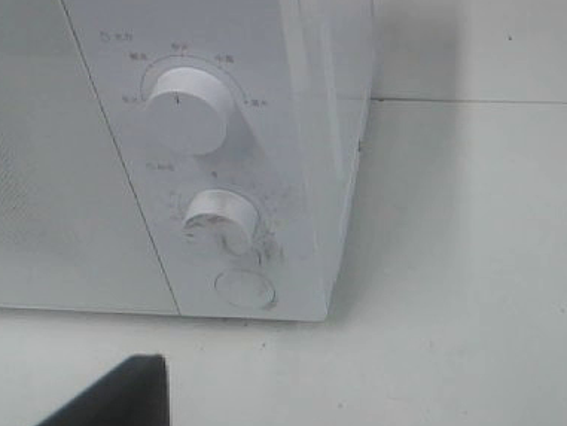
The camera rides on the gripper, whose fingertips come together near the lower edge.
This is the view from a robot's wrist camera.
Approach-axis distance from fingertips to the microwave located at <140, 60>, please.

23.0 centimeters

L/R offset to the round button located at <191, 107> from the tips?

Left by 7.9 centimeters

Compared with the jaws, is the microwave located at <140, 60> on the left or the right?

Left

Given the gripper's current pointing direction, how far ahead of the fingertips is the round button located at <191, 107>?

21.8 centimeters

